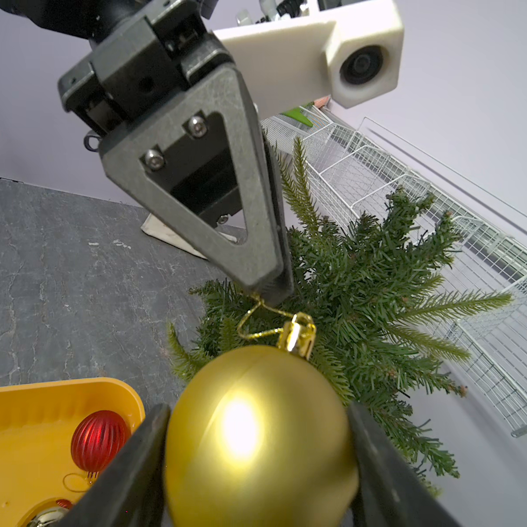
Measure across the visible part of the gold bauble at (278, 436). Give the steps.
Real size ≈ 4.7 cm
Opposite edges: (166, 436), (350, 436)
Size in pixels = 350 - 166 = 184 px
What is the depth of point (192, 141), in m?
0.113
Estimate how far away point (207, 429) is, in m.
0.069
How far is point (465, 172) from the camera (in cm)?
48.1
